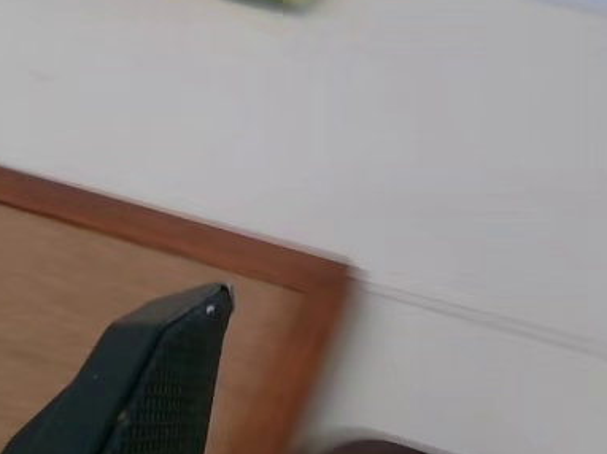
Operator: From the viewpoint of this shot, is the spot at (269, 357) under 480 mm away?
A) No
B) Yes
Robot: B
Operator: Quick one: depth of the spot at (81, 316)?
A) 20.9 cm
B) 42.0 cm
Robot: A
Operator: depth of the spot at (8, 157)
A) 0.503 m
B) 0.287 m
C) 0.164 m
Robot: B
